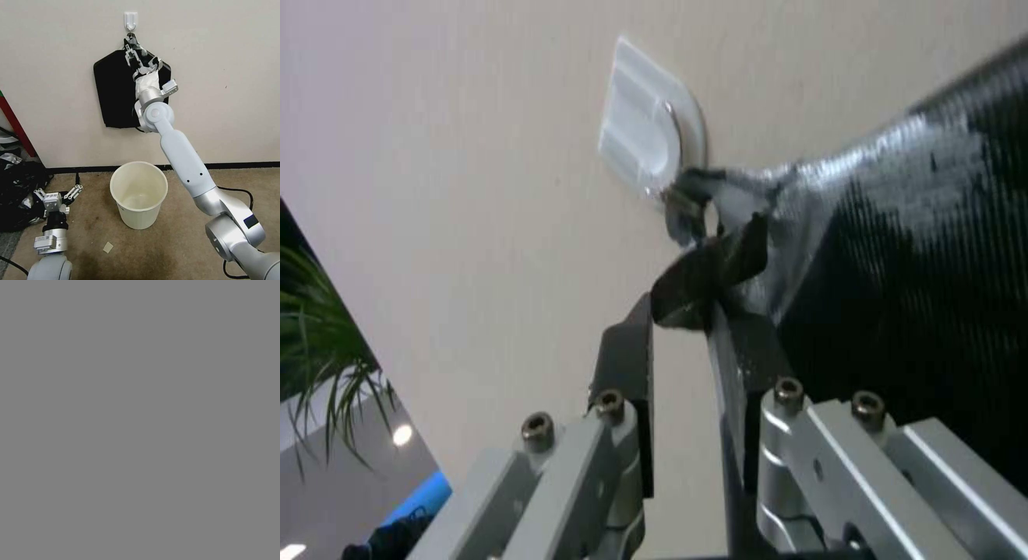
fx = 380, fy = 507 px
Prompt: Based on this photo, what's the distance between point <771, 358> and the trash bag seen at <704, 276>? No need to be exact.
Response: 3 centimeters.

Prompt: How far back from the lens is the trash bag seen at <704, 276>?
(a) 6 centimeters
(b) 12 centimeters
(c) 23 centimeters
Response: b

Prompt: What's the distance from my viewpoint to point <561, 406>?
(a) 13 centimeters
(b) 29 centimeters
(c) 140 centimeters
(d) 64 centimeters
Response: b

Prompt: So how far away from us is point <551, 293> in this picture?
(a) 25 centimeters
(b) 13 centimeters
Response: a

